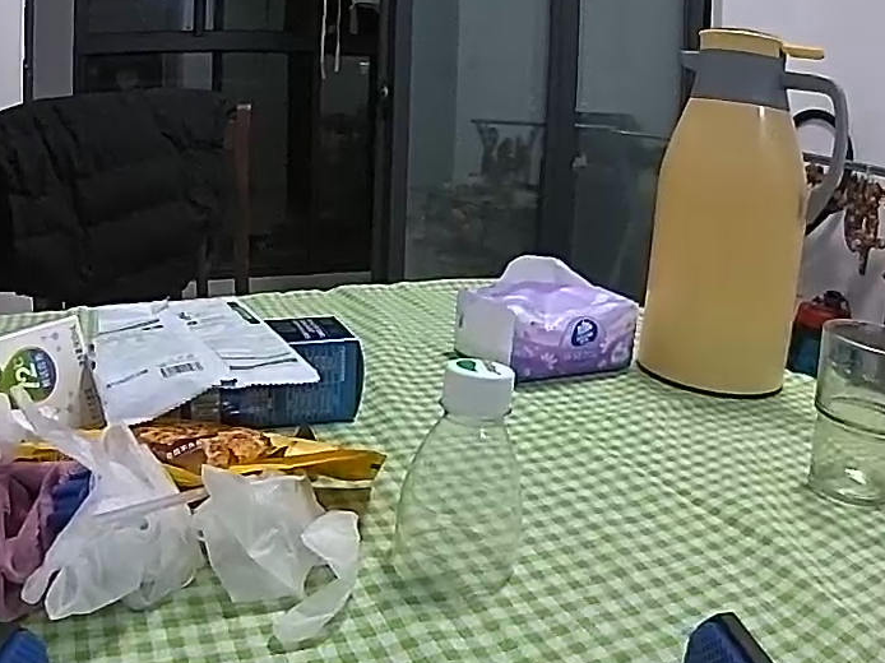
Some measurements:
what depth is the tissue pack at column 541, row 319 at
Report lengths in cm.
61.1 cm, roughly.

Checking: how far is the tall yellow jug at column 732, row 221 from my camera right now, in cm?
Estimated at 57.9 cm.

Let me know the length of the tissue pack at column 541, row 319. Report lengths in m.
It's 0.156 m long.

